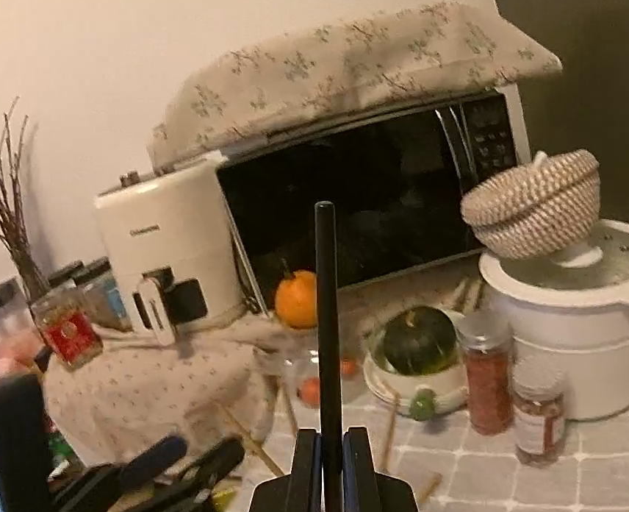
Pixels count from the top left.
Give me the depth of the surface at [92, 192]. About 94.9 cm
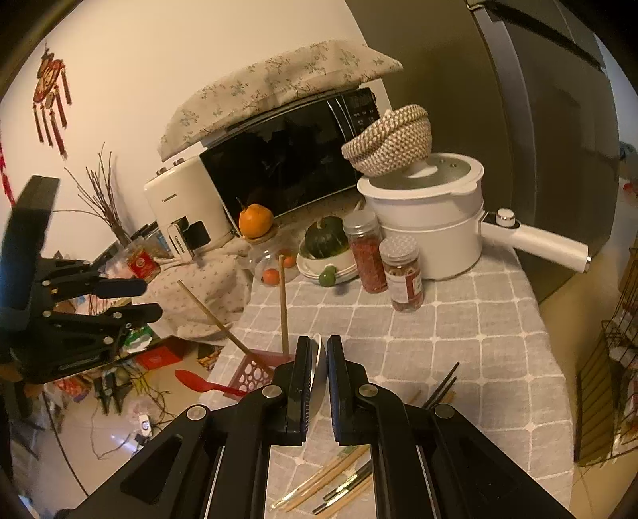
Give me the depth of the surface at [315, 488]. About 21.8 cm
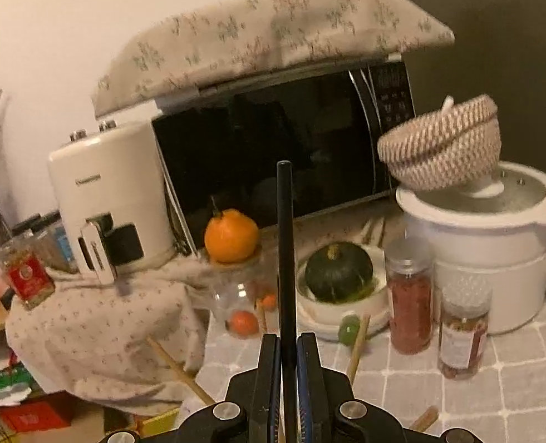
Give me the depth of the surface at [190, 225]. About 56.1 cm
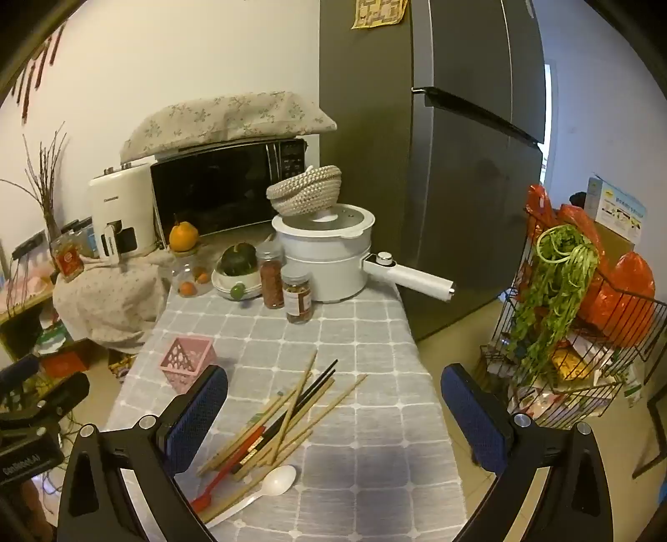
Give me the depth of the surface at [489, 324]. About 98.5 cm
